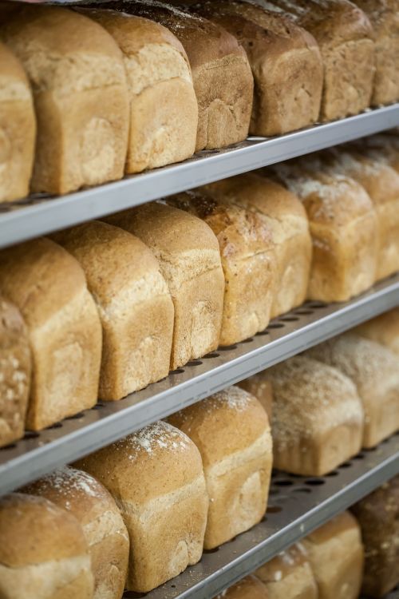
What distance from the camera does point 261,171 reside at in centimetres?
274

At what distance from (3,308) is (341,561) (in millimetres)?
1519

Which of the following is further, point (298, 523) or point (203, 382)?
point (298, 523)

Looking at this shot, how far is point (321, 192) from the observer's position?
8.80 ft

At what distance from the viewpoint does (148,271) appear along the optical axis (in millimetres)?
1988

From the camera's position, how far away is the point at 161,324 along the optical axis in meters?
2.03

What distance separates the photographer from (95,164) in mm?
1793

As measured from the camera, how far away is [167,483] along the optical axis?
209 cm

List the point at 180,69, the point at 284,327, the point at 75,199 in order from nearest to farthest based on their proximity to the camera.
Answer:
the point at 75,199, the point at 180,69, the point at 284,327

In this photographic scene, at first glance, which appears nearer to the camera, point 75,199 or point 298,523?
point 75,199

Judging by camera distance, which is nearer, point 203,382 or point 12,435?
point 12,435

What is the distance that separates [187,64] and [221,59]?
14 cm

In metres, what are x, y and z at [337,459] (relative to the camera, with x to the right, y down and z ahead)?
(0.42, 0.49, 2.77)

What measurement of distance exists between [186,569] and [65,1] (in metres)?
1.47

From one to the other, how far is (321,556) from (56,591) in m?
1.13

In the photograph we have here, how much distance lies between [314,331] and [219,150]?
582 millimetres

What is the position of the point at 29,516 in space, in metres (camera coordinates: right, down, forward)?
(-0.34, 0.43, 1.81)

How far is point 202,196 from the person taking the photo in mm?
2412

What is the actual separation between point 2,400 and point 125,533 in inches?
19.3

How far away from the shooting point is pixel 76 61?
1.72 m

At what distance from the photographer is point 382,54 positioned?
2689 millimetres

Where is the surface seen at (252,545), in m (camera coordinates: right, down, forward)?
(0.14, 0.63, 2.34)

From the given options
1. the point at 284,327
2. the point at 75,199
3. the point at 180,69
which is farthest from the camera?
the point at 284,327
